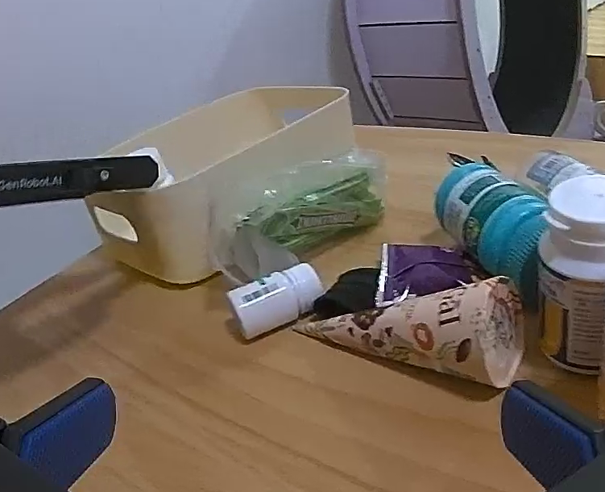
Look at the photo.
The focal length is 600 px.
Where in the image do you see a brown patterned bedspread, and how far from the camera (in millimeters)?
I can't find the brown patterned bedspread in this picture.
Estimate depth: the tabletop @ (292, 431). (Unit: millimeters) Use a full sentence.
Looking through the camera, the tabletop @ (292, 431) is about 251 millimeters away.
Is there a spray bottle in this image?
No.
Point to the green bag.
(316, 206)
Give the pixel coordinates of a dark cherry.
I don't see a dark cherry.
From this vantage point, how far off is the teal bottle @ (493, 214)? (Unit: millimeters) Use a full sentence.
Relative to the camera, the teal bottle @ (493, 214) sits at a depth of 293 millimeters.
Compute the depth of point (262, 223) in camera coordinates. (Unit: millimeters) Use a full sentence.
The depth of point (262, 223) is 348 millimeters.
